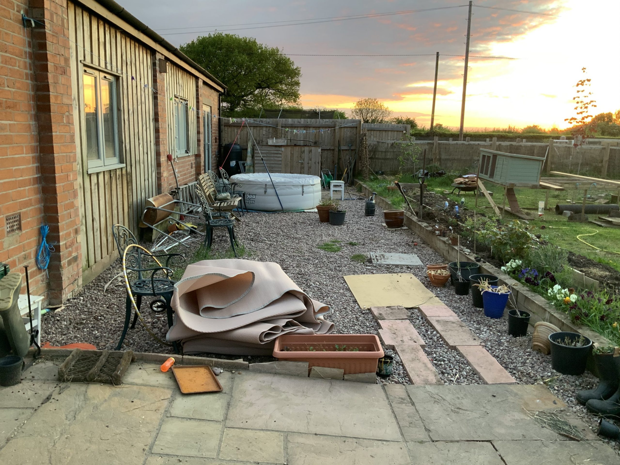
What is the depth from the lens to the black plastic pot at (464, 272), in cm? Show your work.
Edges: (448, 267), (479, 267)
Physical size parallel to the image plane ≈ 35.3 cm
Apparent size = 479 − 448 = 31 px
Focal length ≈ 460 px
Distance = focal length × physical size ÷ apparent size = 460 × 35.3 ÷ 31 = 523.8 cm
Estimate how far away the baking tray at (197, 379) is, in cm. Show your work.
Edges: (171, 367), (222, 389)
Physical size parallel to the image plane ≈ 34.3 cm
Apparent size = √((222 − 171)² + (389 − 367)²) = 56 px
Distance = focal length × physical size ÷ apparent size = 460 × 34.3 ÷ 56 = 281.7 cm
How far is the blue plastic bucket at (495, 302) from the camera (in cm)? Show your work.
Edges: (481, 293), (509, 293)
Physical size parallel to the image plane ≈ 26.7 cm
Apparent size = 509 − 481 = 28 px
Distance = focal length × physical size ÷ apparent size = 460 × 26.7 ÷ 28 = 438.6 cm
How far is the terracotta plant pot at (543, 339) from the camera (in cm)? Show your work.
Edges: (549, 322), (538, 351)
Physical size parallel to the image plane ≈ 24.1 cm
Apparent size = √((549 − 538)² + (351 − 322)²) = 31 px
Distance = focal length × physical size ÷ apparent size = 460 × 24.1 ÷ 31 = 357.6 cm
